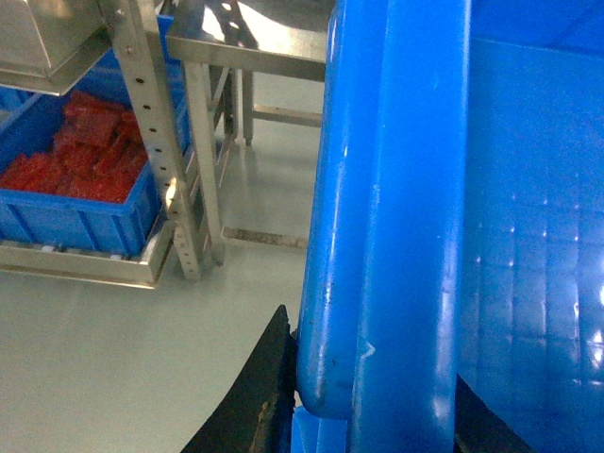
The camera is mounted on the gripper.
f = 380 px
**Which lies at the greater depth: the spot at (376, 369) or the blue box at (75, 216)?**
Farther: the blue box at (75, 216)

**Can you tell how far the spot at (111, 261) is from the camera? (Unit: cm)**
That's 81.8 centimetres.

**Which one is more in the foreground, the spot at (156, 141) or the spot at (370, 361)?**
The spot at (370, 361) is in front.

